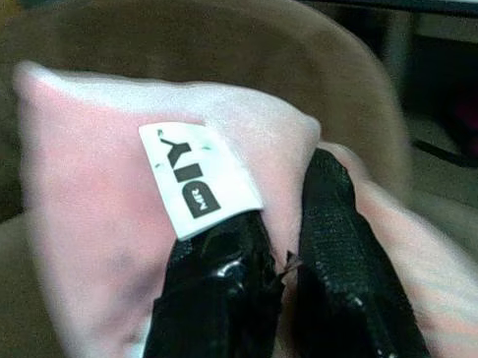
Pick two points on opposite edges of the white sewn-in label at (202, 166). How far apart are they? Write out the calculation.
Actual size ≈ 1.5 cm
Opposite edges: (157, 185), (234, 154)
Size in pixels = √((234 - 157)² + (185 - 154)²) = 83 px
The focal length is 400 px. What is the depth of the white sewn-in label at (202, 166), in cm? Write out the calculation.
Distance from the camera = focal length · actual size / size in pixels = 400 · 1.5 / 83 = 7.2 cm
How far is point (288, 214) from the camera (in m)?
0.07
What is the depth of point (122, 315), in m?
0.10
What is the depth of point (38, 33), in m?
0.80
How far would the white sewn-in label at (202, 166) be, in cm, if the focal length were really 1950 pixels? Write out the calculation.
Distance from the camera = focal length · actual size / size in pixels = 1950 · 1.5 / 83 = 35.2 cm
